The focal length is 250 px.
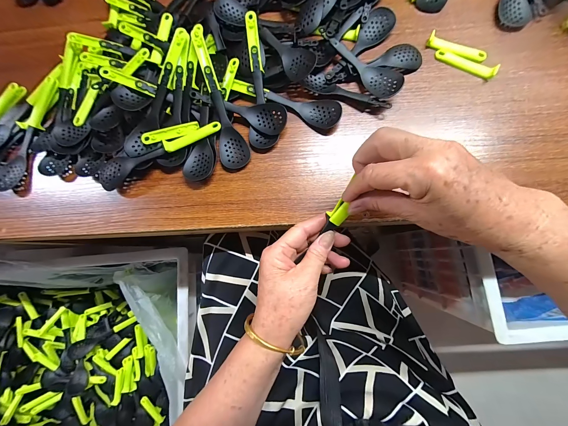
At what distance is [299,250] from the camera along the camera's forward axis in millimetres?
284

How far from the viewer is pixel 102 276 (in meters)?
0.62

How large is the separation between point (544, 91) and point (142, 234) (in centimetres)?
55.3

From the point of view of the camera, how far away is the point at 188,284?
1.725 feet

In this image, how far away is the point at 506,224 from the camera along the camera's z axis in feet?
0.60

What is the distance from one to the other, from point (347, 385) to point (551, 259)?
0.25 meters

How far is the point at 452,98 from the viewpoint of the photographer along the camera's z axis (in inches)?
12.69

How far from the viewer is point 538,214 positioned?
0.602 ft

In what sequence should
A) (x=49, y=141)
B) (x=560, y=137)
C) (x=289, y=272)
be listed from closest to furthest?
(x=289, y=272) → (x=560, y=137) → (x=49, y=141)

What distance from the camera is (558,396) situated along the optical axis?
2.691ft

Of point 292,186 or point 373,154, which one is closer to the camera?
point 373,154

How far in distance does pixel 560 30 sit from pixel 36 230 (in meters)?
0.76

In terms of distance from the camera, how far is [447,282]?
619mm

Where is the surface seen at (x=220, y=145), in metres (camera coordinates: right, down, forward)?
(-0.085, -0.091, 0.332)

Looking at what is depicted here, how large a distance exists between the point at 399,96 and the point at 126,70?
370 millimetres

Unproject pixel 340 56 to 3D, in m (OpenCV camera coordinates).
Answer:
(0.076, -0.213, 0.335)

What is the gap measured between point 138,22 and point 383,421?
0.64 meters

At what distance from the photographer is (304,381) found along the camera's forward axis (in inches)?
12.72

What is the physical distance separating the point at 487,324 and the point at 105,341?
87.0cm

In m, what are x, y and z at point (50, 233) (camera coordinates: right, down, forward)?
(-0.326, 0.028, 0.345)

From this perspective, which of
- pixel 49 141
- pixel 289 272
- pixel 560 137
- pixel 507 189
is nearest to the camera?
pixel 507 189

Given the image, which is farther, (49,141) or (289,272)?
(49,141)
